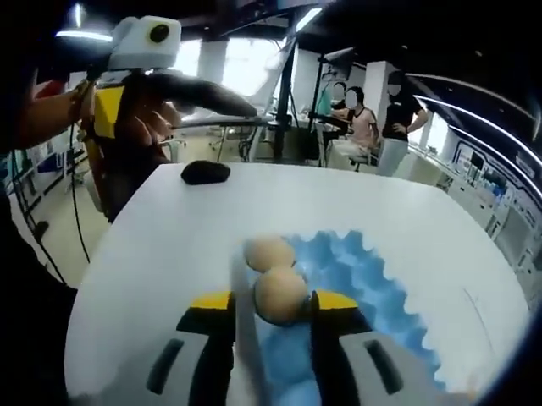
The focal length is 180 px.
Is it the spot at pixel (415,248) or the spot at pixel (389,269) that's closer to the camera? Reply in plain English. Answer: The spot at pixel (389,269) is nearer.
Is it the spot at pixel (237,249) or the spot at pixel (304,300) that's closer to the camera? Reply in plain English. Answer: The spot at pixel (304,300) is nearer.
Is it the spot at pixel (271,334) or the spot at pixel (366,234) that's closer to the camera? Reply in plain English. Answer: The spot at pixel (271,334) is nearer.
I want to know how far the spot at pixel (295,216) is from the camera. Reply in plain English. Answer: About 10.8in from the camera.
